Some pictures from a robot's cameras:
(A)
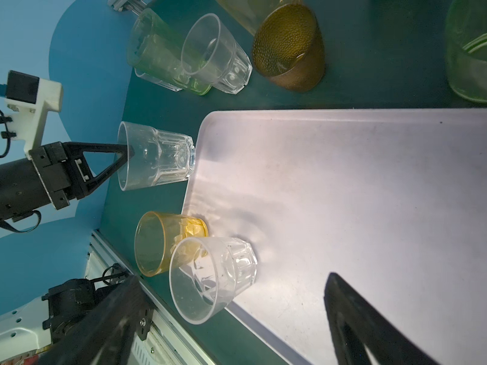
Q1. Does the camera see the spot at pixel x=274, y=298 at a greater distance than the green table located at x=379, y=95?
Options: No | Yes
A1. Yes

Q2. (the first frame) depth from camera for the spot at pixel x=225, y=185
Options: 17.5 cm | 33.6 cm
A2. 33.6 cm

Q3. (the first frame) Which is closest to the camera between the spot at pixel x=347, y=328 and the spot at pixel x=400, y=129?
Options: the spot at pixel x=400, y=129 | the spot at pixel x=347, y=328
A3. the spot at pixel x=347, y=328

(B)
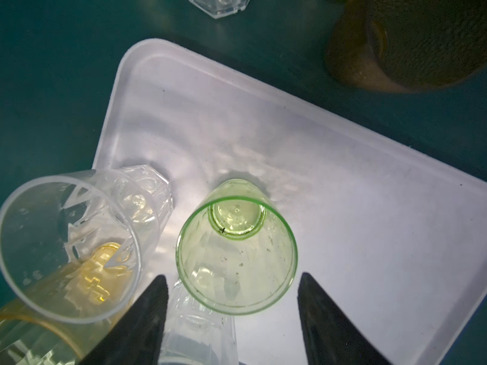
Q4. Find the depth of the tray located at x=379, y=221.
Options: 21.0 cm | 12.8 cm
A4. 21.0 cm

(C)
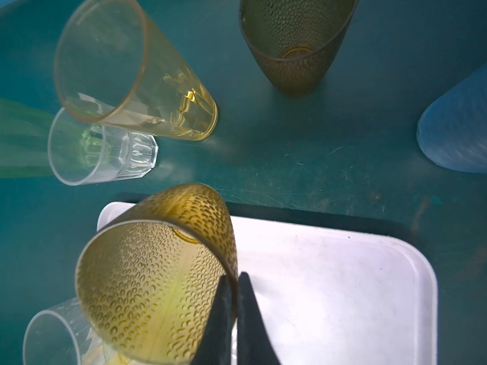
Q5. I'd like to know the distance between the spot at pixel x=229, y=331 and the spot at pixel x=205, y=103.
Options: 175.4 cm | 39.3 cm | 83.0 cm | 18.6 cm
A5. 18.6 cm

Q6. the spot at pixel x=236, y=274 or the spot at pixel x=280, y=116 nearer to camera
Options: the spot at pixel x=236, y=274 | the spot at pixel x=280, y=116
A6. the spot at pixel x=236, y=274

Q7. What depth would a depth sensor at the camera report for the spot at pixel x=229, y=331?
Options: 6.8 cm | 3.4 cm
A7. 6.8 cm

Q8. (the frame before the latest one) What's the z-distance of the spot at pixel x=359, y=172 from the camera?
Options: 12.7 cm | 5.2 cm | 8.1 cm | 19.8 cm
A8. 19.8 cm

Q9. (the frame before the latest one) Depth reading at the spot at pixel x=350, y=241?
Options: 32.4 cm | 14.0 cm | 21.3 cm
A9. 21.3 cm

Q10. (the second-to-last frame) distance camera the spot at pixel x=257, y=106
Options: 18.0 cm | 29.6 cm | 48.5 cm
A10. 18.0 cm

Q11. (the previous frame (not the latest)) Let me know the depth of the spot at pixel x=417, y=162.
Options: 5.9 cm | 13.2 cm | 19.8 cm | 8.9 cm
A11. 19.8 cm

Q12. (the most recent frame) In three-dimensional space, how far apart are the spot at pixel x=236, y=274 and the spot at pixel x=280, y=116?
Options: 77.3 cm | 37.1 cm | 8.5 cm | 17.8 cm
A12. 17.8 cm

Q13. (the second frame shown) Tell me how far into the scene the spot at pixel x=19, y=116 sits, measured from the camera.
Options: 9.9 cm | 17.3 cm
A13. 17.3 cm

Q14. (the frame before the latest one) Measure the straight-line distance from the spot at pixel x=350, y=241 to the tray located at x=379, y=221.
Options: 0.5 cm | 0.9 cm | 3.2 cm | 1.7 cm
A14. 3.2 cm

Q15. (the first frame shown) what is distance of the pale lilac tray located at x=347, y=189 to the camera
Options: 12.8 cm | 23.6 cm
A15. 23.6 cm

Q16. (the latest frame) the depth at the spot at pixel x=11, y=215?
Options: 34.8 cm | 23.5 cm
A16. 34.8 cm

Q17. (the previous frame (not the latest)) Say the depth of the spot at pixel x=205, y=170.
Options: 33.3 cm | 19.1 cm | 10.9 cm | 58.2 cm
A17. 19.1 cm

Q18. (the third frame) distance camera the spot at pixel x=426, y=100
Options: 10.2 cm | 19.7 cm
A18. 19.7 cm

